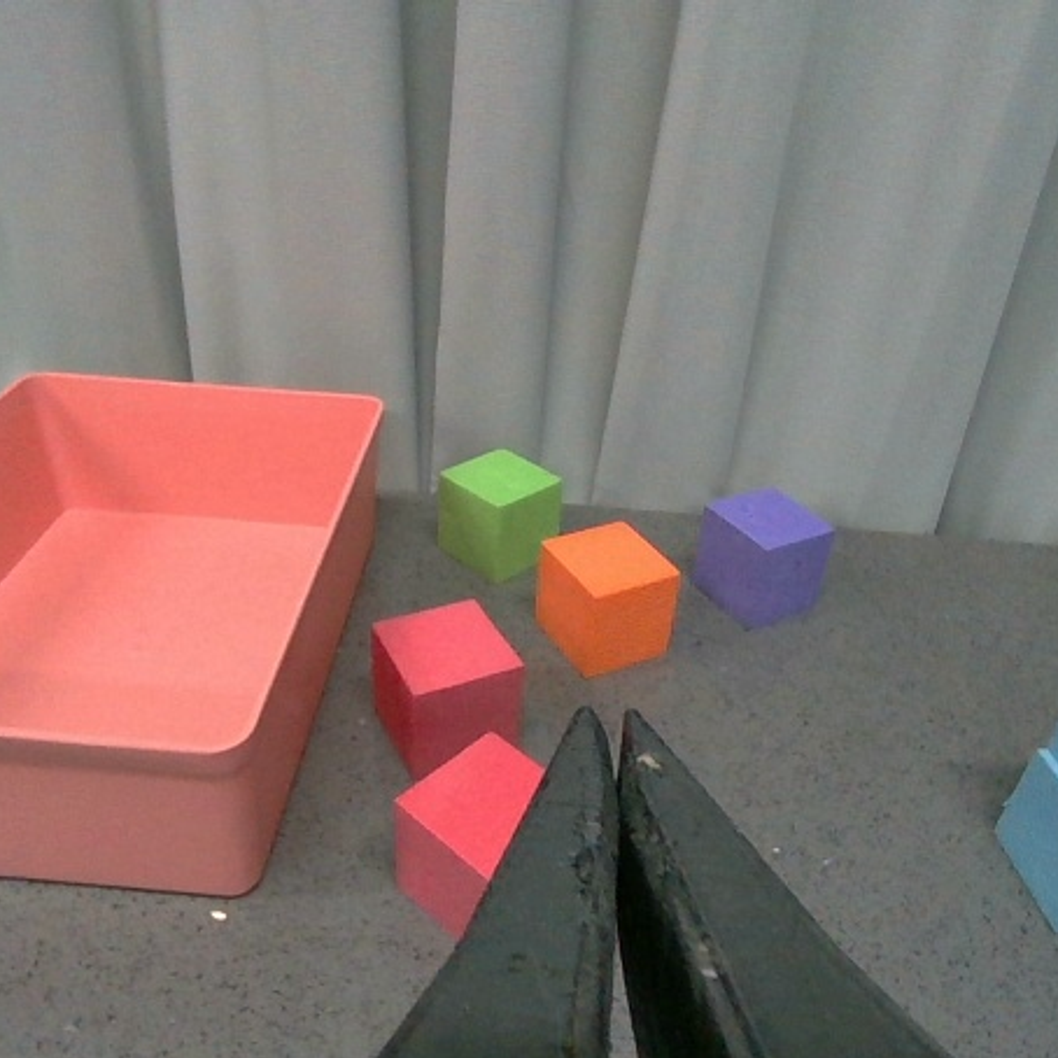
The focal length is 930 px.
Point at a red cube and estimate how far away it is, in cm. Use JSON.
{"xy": [462, 821], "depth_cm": 37.7}
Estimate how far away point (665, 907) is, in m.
0.07
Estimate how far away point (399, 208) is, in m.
0.61
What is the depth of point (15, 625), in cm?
55.4
